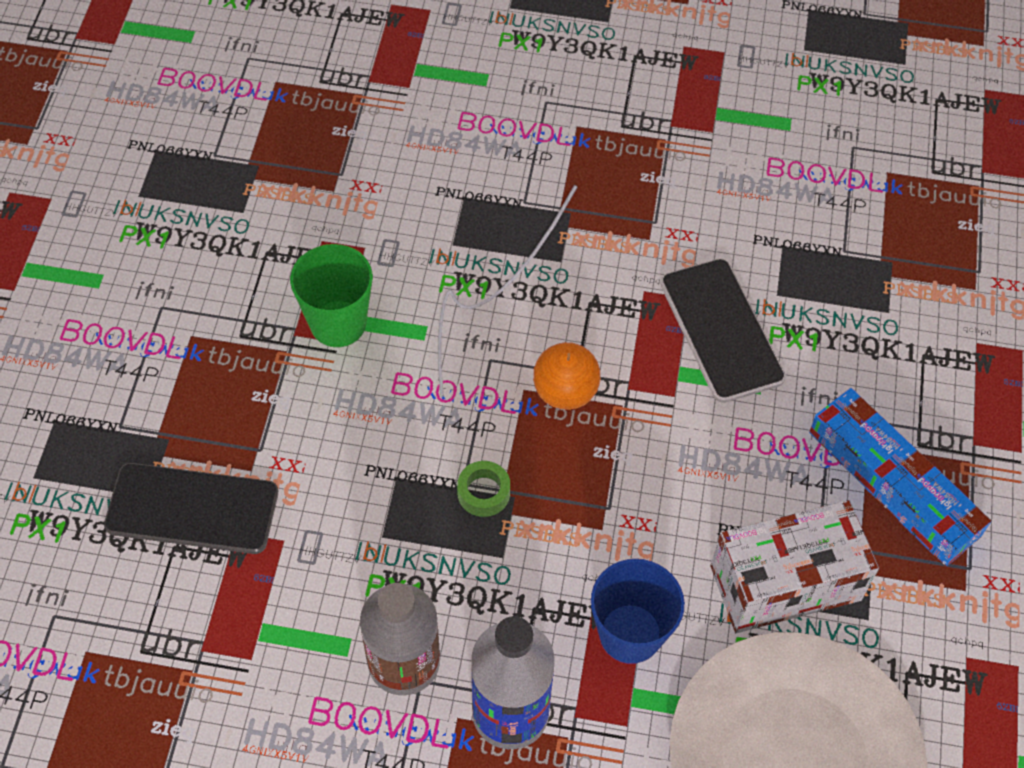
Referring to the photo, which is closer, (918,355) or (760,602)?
(760,602)

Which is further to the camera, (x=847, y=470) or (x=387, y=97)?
(x=387, y=97)

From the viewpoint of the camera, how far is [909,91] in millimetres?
1746

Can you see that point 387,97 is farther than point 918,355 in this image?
Yes

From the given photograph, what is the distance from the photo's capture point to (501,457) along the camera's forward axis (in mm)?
1506

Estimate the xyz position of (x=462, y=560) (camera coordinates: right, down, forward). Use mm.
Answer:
(-46, 164, 1451)

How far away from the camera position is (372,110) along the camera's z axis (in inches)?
67.74

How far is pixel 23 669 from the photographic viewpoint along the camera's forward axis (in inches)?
54.76

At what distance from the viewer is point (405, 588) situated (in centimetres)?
128.3

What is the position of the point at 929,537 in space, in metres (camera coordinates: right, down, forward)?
(0.388, 0.143, 1.448)

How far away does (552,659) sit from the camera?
1262 mm

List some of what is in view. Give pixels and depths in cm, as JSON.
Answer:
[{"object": "cup", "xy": [333, 289], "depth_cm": 157.4}]

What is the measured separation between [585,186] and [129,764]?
75.2 centimetres

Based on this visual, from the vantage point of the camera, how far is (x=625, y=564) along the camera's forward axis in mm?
1372

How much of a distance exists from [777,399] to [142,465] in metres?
0.621

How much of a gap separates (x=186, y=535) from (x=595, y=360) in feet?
1.381

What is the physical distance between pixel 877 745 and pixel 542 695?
31.4 cm

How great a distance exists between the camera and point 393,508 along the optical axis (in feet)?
4.844
